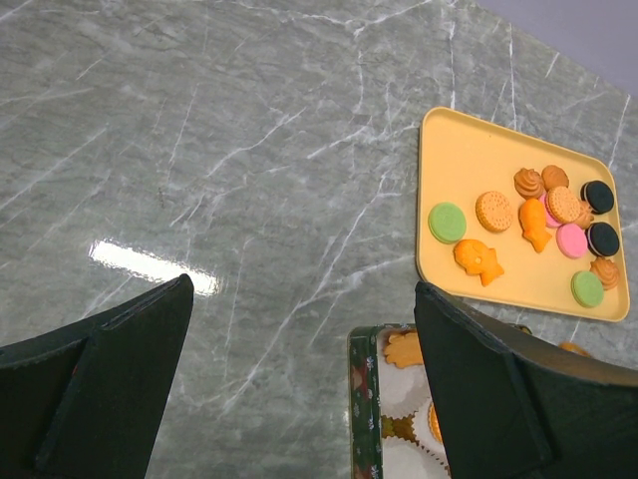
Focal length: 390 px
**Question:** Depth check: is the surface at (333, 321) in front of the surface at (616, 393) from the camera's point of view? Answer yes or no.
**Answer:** no

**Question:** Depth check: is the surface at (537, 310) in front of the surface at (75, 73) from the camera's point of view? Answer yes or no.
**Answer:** no

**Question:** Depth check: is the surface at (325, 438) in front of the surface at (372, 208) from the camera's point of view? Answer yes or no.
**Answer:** yes

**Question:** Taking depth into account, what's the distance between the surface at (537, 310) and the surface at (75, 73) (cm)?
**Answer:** 53.5 cm

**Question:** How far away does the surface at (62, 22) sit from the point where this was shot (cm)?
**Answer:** 34.8 cm

